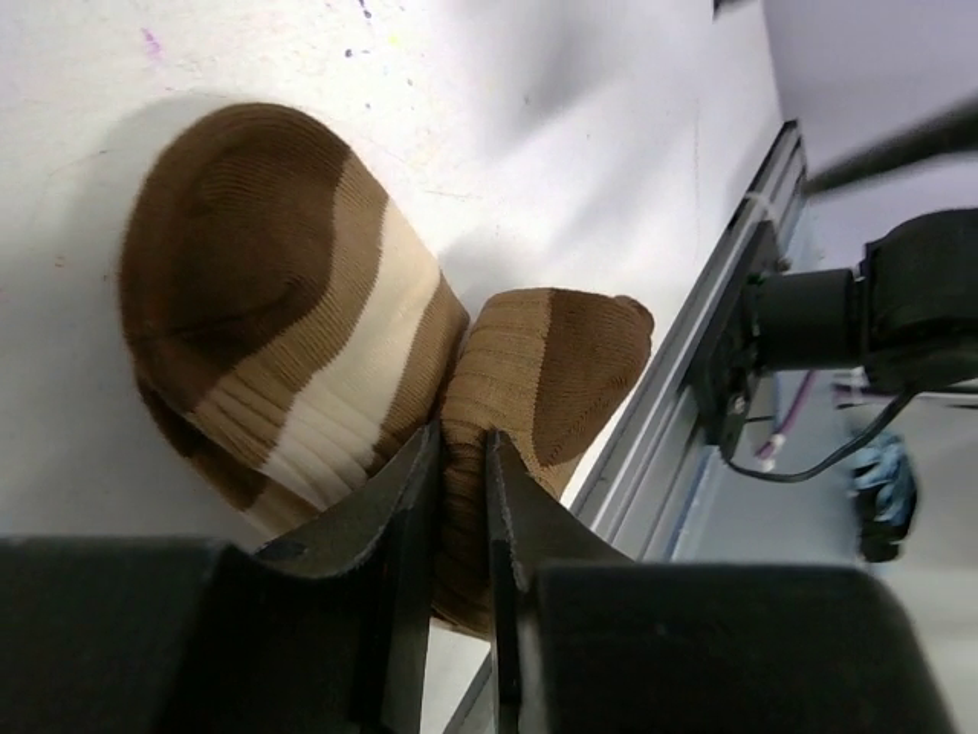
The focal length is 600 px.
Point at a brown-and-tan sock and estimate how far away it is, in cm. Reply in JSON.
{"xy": [294, 321], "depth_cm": 12.1}
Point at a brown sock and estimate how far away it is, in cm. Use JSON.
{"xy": [552, 358], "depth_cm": 14.8}
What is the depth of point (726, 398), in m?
0.35
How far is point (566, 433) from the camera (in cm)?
14.9
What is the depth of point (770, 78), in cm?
51.0
